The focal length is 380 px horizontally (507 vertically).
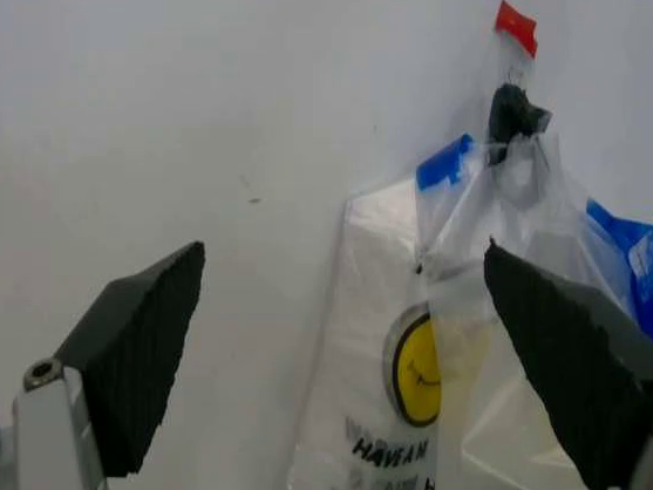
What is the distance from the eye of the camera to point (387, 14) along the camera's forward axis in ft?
1.349

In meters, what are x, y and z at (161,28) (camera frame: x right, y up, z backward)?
(-0.161, 0.157, -0.365)

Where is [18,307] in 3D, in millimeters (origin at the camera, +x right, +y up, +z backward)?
(-327, -50, -384)

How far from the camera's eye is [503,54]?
1.470 feet

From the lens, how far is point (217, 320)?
0.435m

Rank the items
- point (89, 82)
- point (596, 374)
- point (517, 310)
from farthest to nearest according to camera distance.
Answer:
point (89, 82), point (517, 310), point (596, 374)

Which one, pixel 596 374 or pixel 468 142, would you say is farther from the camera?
pixel 468 142

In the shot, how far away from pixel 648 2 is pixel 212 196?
0.542 meters

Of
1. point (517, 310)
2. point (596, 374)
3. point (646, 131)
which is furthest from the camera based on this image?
point (646, 131)

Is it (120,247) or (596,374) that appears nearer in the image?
(596,374)

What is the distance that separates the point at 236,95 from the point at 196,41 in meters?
0.053

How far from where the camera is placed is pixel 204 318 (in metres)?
0.431

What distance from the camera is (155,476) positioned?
456 millimetres

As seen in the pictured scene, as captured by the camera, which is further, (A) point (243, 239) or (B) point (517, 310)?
(A) point (243, 239)

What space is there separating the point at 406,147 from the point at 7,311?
45.5 centimetres

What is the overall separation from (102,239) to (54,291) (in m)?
0.067

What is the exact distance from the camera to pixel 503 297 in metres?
0.119

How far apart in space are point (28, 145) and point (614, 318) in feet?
1.493

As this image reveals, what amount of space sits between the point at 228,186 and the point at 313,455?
24.1 centimetres

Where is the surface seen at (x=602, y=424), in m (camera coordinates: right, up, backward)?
(0.059, -0.029, -0.082)

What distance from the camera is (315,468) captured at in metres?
0.413

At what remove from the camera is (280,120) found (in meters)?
0.408

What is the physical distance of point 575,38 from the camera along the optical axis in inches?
18.28
